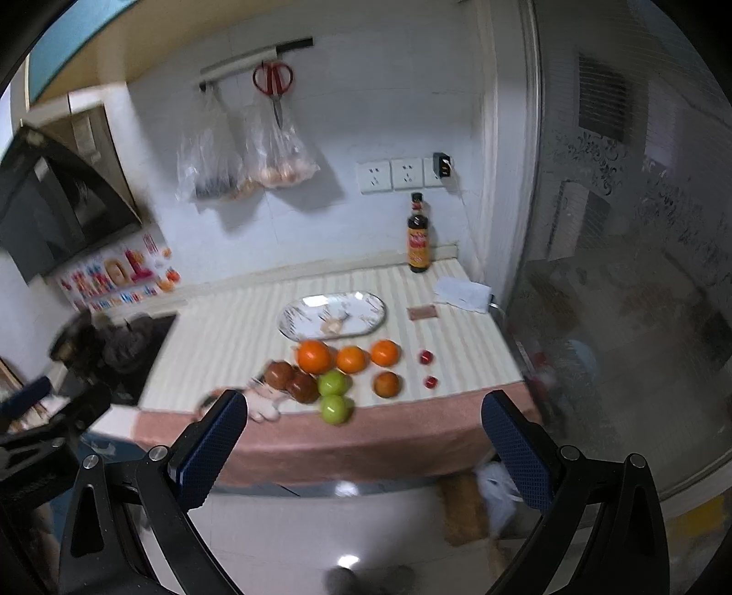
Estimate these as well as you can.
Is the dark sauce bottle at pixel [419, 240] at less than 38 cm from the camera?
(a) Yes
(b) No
(b)

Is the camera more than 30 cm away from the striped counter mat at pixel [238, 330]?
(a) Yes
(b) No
(a)

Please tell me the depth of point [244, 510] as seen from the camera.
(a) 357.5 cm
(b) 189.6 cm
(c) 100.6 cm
(c)

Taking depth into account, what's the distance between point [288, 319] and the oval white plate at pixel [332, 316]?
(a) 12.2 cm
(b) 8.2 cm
(a)

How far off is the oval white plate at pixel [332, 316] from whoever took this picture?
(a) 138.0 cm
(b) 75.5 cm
(b)

